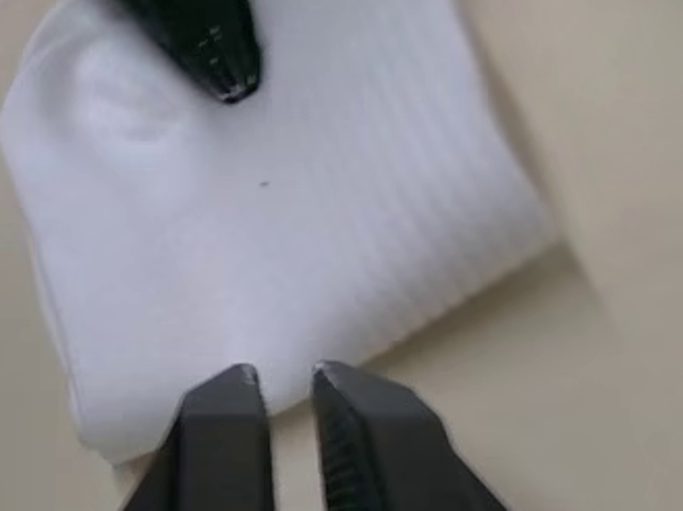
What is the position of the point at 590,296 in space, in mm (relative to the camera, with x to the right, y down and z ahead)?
(35, 6, 122)

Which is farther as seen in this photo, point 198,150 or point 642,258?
point 198,150

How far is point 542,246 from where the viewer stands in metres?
0.127

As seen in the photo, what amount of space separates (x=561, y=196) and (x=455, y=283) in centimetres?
2.4

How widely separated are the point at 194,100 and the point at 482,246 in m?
0.070

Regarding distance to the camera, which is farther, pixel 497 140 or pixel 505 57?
pixel 505 57

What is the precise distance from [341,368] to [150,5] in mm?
98

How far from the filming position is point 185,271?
0.464 feet

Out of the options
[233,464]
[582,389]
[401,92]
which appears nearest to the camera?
[233,464]

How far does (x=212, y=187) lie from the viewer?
0.491 ft

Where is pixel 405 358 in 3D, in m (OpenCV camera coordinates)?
(0.009, 0.016, 0.126)

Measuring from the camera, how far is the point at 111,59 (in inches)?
6.63

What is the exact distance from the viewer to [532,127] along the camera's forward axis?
144 mm

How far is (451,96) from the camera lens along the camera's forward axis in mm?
135

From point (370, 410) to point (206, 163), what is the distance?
0.085 metres

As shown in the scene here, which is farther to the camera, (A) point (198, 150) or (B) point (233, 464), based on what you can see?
(A) point (198, 150)

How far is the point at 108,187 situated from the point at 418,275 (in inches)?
2.57

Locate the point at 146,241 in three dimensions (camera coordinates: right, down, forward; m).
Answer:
(-0.036, -0.002, 0.147)

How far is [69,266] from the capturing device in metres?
0.146

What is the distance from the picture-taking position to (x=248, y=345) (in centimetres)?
13.1

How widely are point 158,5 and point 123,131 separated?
27mm

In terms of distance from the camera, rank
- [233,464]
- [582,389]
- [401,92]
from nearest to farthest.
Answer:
[233,464]
[582,389]
[401,92]

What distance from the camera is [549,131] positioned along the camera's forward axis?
14.3cm
